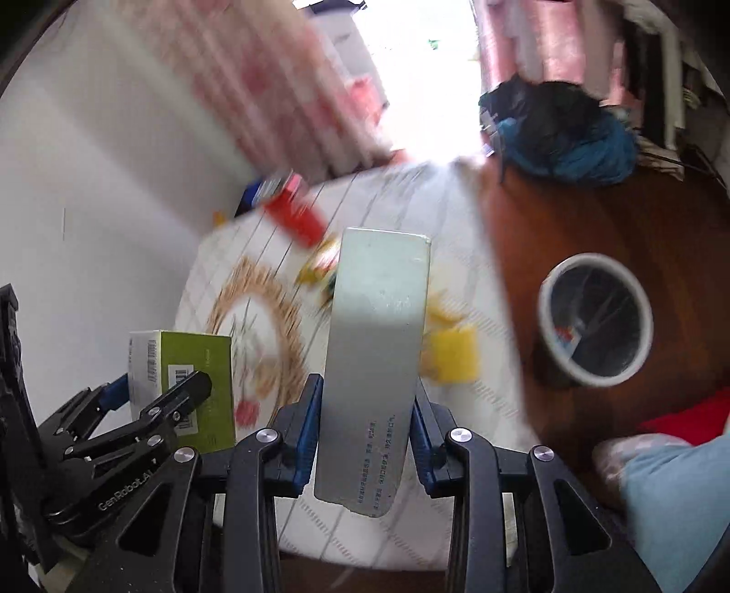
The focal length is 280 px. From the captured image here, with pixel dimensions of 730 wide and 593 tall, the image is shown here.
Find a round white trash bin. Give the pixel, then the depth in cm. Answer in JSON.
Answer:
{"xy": [596, 319], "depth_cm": 47.7}

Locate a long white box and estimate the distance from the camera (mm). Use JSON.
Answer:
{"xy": [379, 319], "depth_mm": 100}

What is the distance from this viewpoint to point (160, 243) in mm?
779

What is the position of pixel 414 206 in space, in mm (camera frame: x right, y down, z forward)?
(74, -148, 381)

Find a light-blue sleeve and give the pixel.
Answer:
(675, 502)

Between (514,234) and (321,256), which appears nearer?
(321,256)

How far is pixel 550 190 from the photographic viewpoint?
0.783 m

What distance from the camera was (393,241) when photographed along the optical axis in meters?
0.102

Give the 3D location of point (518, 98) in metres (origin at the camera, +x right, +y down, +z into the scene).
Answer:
(0.530, -0.726, 0.647)

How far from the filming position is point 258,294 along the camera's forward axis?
416 millimetres

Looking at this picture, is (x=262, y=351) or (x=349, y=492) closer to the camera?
(x=349, y=492)

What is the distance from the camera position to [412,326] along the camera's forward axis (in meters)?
0.099

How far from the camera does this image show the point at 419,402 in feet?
0.329

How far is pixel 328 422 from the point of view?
0.101 m

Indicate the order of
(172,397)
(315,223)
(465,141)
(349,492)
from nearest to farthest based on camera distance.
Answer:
(349,492) < (172,397) < (315,223) < (465,141)

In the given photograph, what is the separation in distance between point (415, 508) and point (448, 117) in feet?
5.095

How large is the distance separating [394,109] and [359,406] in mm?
1752

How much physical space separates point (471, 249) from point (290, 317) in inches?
9.98

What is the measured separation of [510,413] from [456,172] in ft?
1.164

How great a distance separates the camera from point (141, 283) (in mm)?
701
